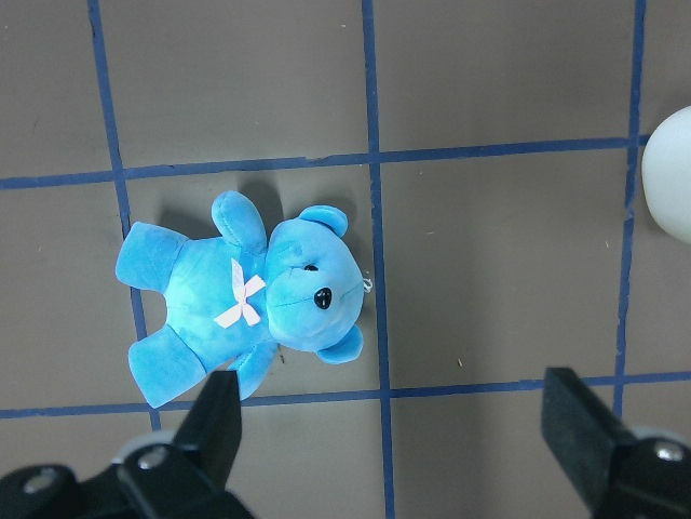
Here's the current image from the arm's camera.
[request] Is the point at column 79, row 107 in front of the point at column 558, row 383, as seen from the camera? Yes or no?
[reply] no
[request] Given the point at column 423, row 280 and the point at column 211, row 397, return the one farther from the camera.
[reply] the point at column 423, row 280
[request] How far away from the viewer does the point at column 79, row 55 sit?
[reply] about 45.0 centimetres
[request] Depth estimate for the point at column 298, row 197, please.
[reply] about 46.7 centimetres
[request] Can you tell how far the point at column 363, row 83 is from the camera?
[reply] about 45.4 centimetres
